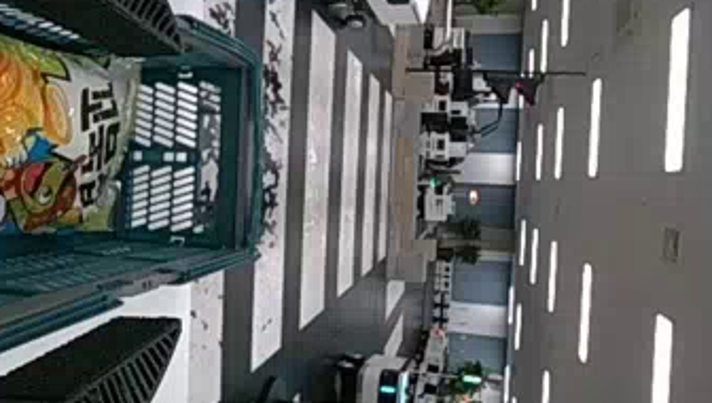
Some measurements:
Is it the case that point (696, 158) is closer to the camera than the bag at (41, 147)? No
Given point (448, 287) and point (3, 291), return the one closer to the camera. point (3, 291)
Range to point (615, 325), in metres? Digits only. 4.78
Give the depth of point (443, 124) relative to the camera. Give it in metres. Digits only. 8.96
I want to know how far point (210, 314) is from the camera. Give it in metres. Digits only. 2.10
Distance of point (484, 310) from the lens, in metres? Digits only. 13.39
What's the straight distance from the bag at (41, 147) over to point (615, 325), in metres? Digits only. 5.48
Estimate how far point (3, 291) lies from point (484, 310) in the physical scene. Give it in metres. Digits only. 14.02
